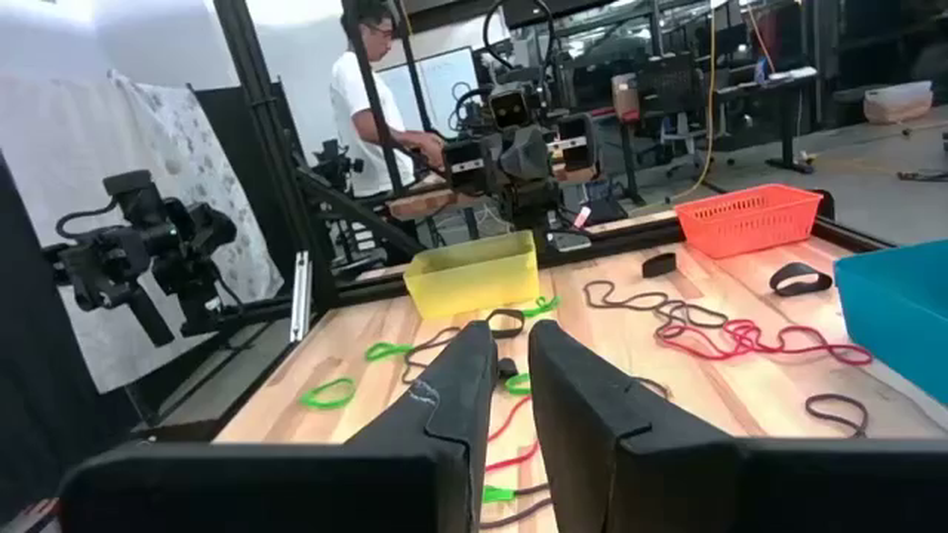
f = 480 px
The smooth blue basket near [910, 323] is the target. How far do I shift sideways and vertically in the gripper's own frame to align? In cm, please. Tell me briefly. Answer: Go 28.7 centimetres to the right and 9.7 centimetres down.
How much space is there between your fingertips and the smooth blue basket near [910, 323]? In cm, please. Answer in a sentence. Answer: The smooth blue basket sits 36.0 centimetres from the gripper's fingertips.
